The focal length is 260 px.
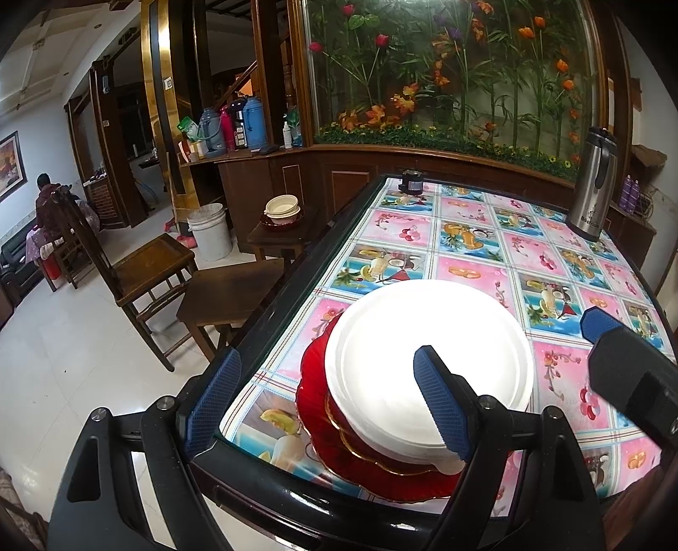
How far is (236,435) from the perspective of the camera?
20.1 cm

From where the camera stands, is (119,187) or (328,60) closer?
(328,60)

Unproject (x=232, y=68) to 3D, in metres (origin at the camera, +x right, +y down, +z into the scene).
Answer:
(-1.703, -3.785, 3.374)

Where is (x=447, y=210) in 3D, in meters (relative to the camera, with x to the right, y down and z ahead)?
(0.284, -0.158, 0.553)

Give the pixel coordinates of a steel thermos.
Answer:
(593, 187)

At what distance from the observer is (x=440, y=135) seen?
118.1cm

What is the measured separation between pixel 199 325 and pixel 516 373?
0.828m

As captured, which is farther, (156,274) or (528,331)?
(156,274)

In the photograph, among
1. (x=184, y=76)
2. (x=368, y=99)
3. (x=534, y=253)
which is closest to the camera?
(x=534, y=253)

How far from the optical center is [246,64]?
3402 millimetres

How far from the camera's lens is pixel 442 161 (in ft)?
3.893

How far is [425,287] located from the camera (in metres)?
0.211

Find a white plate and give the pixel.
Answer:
(428, 338)

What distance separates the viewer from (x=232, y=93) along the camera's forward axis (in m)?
1.546

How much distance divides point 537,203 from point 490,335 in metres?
0.723

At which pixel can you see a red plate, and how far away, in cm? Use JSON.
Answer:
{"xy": [335, 445], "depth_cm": 16.2}

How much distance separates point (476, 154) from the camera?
1.128m

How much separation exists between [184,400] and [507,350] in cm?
20.1

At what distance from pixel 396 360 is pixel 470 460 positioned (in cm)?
15.4

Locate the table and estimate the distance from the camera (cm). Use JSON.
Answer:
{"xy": [475, 237], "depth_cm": 44.7}

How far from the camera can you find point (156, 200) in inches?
130.39
